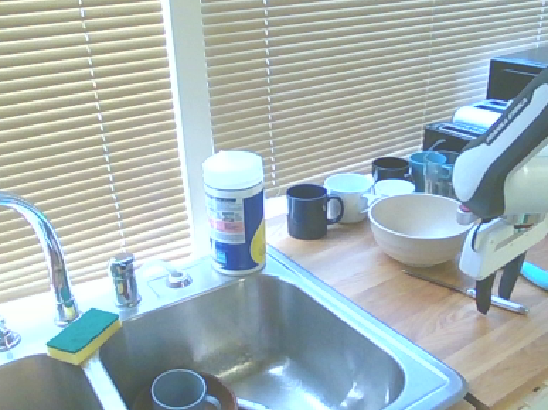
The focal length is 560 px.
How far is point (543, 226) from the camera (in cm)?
88.0
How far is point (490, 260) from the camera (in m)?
0.804
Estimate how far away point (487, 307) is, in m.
0.874
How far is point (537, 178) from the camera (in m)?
0.665
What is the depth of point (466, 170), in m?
0.687
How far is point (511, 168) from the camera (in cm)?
63.2
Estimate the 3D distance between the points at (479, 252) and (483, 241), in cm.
1.8
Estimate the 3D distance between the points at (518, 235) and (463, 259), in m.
0.105
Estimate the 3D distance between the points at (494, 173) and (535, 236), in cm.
29.9
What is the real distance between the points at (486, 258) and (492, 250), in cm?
1.5
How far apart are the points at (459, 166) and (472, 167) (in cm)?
2.6
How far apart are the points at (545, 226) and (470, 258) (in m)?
0.181
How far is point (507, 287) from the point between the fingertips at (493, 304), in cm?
3.9
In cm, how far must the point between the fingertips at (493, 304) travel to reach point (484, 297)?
6.4
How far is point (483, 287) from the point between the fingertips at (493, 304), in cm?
7.9
